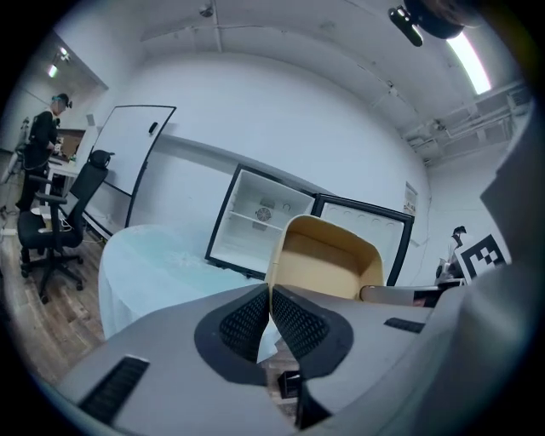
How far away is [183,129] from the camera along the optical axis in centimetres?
92.5

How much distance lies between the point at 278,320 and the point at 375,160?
1.88 metres

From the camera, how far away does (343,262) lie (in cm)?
16.4

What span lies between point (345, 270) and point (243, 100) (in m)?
1.58

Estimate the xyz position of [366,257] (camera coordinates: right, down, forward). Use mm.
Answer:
(135, 57, 158)

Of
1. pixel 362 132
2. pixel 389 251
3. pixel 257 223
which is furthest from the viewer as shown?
pixel 362 132

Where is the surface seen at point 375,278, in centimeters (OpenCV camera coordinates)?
(14.5, 8.7, 14.4)

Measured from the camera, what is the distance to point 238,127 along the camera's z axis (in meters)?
1.01

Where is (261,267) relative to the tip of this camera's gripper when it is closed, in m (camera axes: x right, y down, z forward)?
(-0.069, 0.194, 0.502)

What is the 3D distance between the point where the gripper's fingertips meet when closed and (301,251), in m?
0.05

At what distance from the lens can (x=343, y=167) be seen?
3.813 ft

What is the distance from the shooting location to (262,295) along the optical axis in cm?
9.2

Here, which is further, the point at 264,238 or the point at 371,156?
the point at 371,156

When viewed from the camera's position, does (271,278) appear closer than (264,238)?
Yes

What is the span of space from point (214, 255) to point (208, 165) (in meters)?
0.95

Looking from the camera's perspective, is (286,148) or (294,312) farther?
(286,148)

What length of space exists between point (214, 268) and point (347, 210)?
2.057 ft

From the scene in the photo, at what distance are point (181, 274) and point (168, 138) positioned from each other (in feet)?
4.48

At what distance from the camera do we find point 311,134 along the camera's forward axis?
111.7cm

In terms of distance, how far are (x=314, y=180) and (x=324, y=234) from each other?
106.6 cm

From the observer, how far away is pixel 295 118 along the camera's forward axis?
109.8 centimetres

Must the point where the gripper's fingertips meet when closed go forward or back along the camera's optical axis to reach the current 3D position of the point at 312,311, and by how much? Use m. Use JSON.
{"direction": "back", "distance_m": 0.049}

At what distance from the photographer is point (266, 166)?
107.7 centimetres

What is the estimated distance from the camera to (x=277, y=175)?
45.57 inches

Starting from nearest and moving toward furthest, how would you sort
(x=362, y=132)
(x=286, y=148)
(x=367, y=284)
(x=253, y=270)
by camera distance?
1. (x=367, y=284)
2. (x=253, y=270)
3. (x=286, y=148)
4. (x=362, y=132)

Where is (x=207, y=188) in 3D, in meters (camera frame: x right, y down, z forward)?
(-0.610, -0.273, 1.100)

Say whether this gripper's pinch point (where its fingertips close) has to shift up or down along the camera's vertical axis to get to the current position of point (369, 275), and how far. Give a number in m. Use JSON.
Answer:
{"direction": "down", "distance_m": 0.030}
